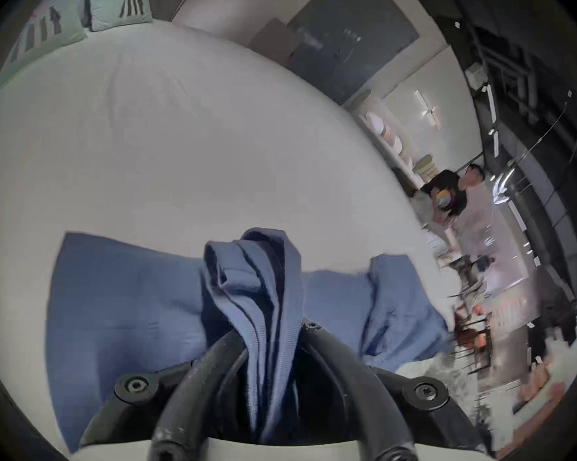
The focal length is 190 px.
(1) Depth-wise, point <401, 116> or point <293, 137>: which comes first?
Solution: point <293, 137>
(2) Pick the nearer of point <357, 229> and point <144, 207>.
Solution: point <144, 207>
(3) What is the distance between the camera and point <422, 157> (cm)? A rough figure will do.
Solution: roughly 347cm
